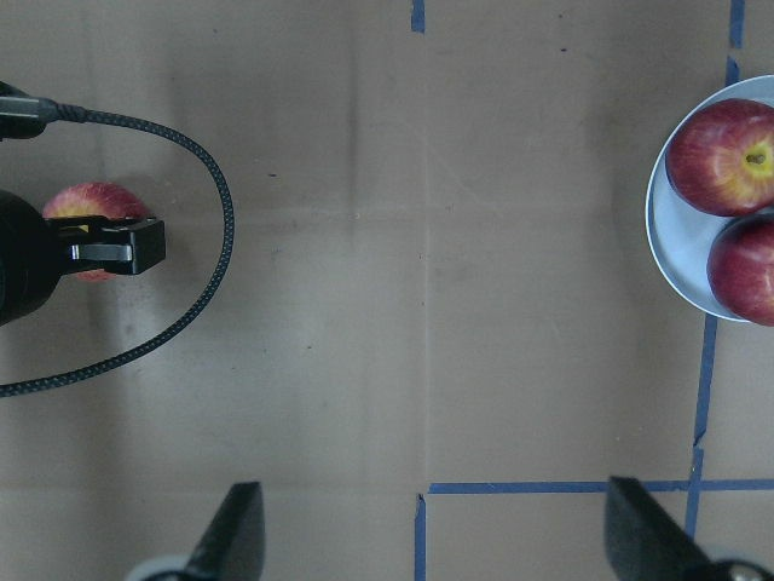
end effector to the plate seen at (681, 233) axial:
28.7 centimetres
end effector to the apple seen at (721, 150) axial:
22.1 centimetres
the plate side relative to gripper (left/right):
right
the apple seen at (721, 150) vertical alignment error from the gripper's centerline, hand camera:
12.8 centimetres up
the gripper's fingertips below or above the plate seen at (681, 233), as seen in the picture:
below
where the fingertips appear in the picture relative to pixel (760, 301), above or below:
below
